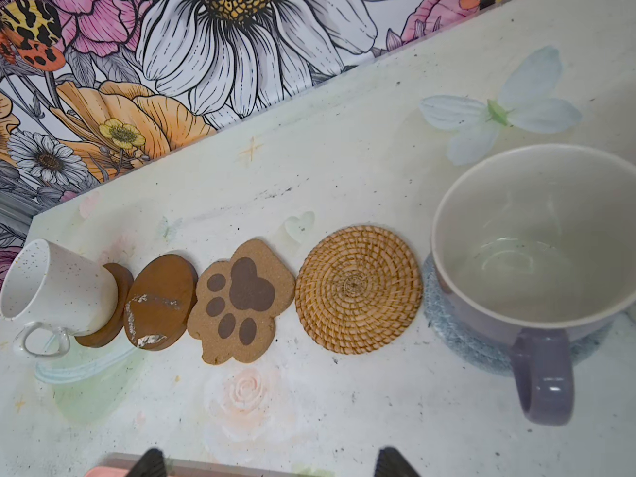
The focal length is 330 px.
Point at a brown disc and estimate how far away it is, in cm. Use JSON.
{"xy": [358, 288], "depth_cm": 27.6}
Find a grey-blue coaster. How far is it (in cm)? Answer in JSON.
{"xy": [481, 352], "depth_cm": 21.8}
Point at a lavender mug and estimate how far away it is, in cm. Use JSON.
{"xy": [594, 247], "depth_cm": 17.9}
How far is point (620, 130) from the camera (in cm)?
22.7
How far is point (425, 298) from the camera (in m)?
0.246
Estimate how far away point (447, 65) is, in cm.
31.2
